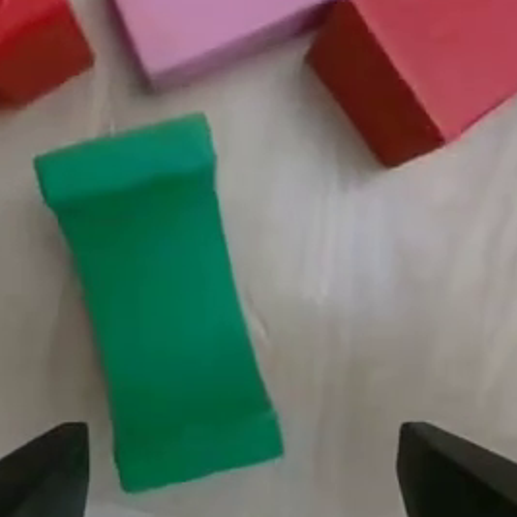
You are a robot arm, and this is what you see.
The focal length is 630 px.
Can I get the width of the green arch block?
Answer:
2.7 centimetres.
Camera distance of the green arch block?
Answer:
11.5 centimetres.
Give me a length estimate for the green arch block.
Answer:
6.2 centimetres.
